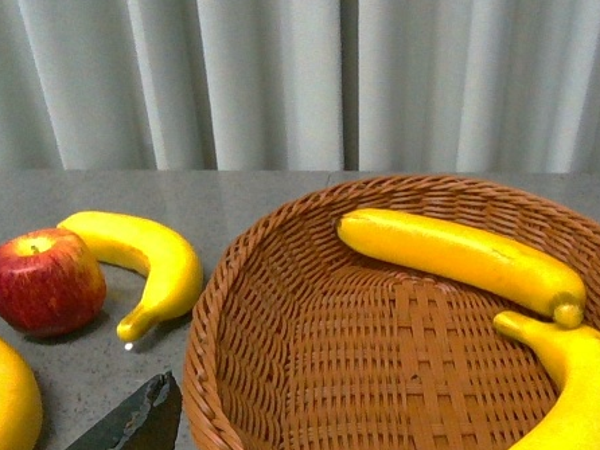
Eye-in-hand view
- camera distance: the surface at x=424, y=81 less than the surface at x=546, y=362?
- nope
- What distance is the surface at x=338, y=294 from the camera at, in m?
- approx. 0.391 metres
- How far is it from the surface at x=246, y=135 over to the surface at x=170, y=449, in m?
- approx. 0.597 metres
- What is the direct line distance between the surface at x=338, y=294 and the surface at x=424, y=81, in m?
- approx. 0.362 metres
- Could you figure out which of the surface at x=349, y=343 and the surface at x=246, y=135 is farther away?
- the surface at x=246, y=135
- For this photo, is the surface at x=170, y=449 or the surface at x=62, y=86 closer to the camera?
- the surface at x=170, y=449
